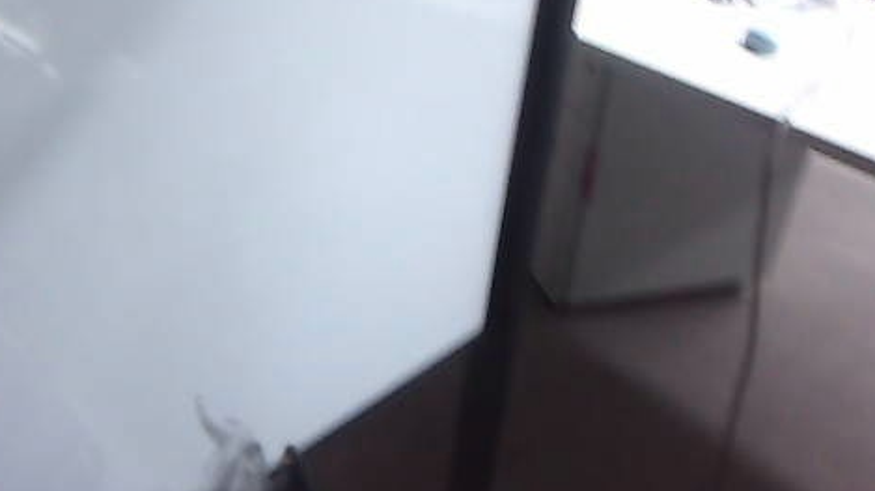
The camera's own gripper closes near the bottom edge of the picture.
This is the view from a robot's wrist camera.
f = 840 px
the whiteboard at (135, 34) lateral position vs fingertips (millimetres; use signs: + is right) = -97
fingertip plane to the whiteboard at (135, 34) (millimetres) = 318
